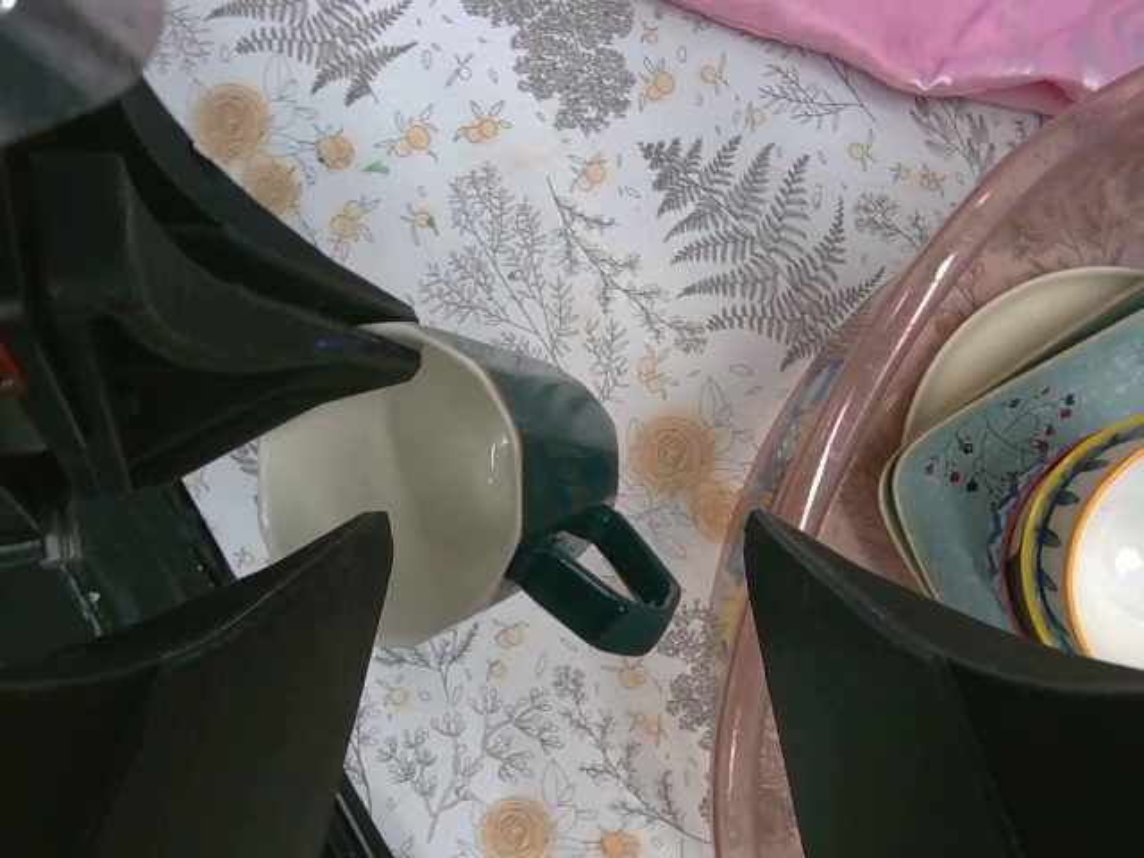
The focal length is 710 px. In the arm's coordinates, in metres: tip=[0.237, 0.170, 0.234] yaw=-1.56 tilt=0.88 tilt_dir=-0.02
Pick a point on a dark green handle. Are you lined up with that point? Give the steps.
Dark green handle: at (610, 621)
Going straight down, the gripper lands at: (564, 511)
Error right in the image ~ 0.011 m
Error up in the image ~ -0.025 m
Image right, in the arm's axes = (cos(yaw), sin(yaw)) = (cos(-1.56), sin(-1.56)) = (0.011, -1.000)
Image up, in the arm's axes = (-sin(yaw), cos(yaw)) = (1.000, 0.011)
Move = error right * image right + error up * image up = 0.011 * (0.011, -1.000) + (-0.025) * (1.000, 0.011) = (-0.025, -0.011) m
Target = tip + move = (0.237, 0.170) + (-0.025, -0.011) = (0.212, 0.159) m
Distance to move = sqrt((-0.025)**2 + (-0.011)**2) = 0.027 m
Lined up (within 0.02 m)? 0.027 >= 0.02, so no
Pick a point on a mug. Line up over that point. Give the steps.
Mug: at (487, 456)
Going straight down, the gripper lands at: (564, 511)
Error right in the image ~ -0.020 m
Error up in the image ~ 0.014 m
Image right, in the arm's axes = (cos(yaw), sin(yaw)) = (cos(-1.56), sin(-1.56)) = (0.011, -1.000)
Image up, in the arm's axes = (-sin(yaw), cos(yaw)) = (1.000, 0.011)
Move = error right * image right + error up * image up = -0.020 * (0.011, -1.000) + 0.014 * (1.000, 0.011) = (0.014, 0.020) m
Target = tip + move = (0.237, 0.170) + (0.014, 0.020) = (0.251, 0.190) m
Distance to move = sqrt(0.014**2 + 0.020**2) = 0.024 m
Lined up already (within 0.02 m)? 0.024 >= 0.02, so no
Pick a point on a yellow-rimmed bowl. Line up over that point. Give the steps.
Yellow-rimmed bowl: at (1043, 594)
Going straight down, the gripper lands at: (564, 511)
Error right in the image ~ 0.172 m
Error up in the image ~ -0.036 m
Image right, in the arm's axes = (cos(yaw), sin(yaw)) = (cos(-1.56), sin(-1.56)) = (0.011, -1.000)
Image up, in the arm's axes = (-sin(yaw), cos(yaw)) = (1.000, 0.011)
Move = error right * image right + error up * image up = 0.172 * (0.011, -1.000) + (-0.036) * (1.000, 0.011) = (-0.034, -0.172) m
Target = tip + move = (0.237, 0.170) + (-0.034, -0.172) = (0.203, -0.002) m
Distance to move = sqrt((-0.034)**2 + (-0.172)**2) = 0.175 m
Lined up already (within 0.02 m)? 0.175 >= 0.02, so no
